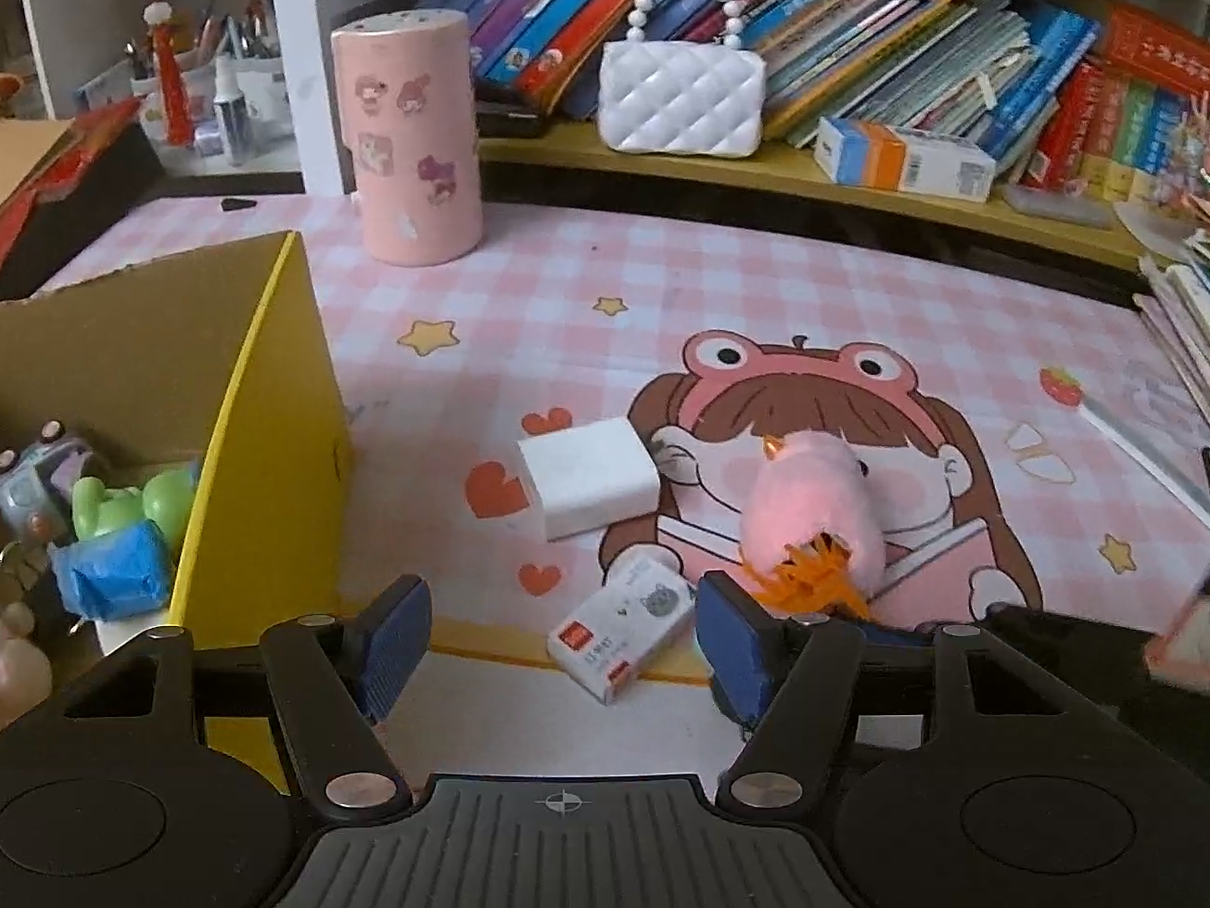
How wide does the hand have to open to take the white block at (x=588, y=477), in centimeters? 5.4 cm.
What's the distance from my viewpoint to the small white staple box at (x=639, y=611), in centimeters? 25.0 cm.
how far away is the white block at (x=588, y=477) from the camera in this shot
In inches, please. 11.3 in.
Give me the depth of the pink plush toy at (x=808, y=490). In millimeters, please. 249 mm.
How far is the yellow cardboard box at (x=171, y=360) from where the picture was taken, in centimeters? 27.5 cm.
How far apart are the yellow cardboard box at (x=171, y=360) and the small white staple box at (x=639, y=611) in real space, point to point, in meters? 0.229 m.
